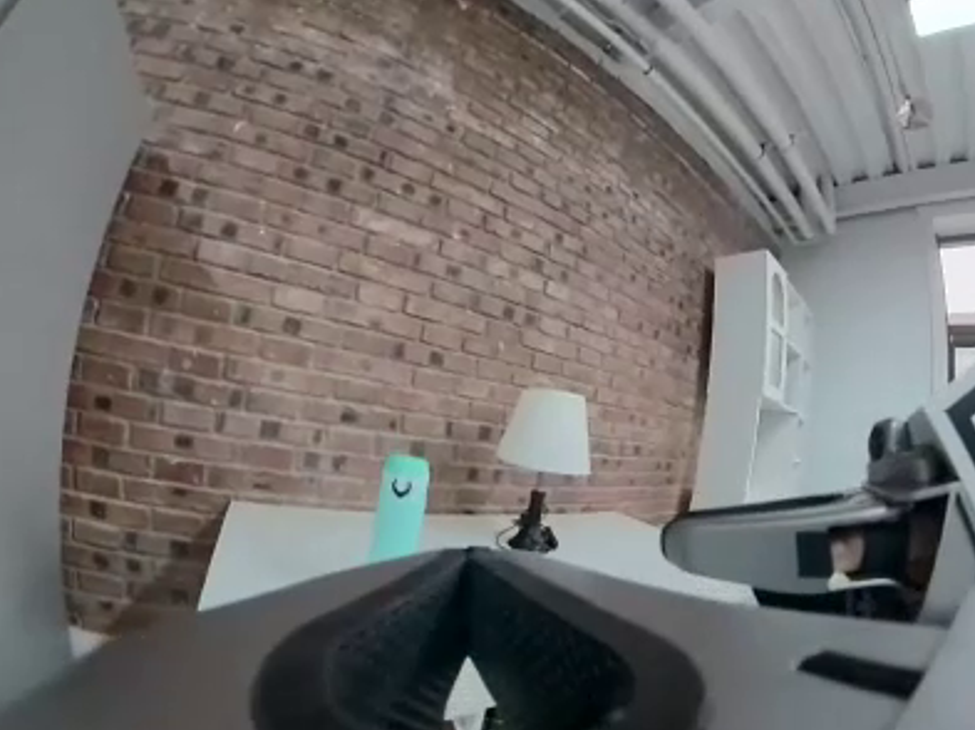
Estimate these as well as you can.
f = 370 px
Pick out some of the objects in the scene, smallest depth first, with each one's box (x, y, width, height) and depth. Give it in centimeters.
1. turquoise bottle: [370, 454, 59, 107]; 43.7 cm
2. table lamp: [496, 387, 94, 167]; 74.6 cm
3. white shelf cabinet: [692, 251, 122, 258]; 133.3 cm

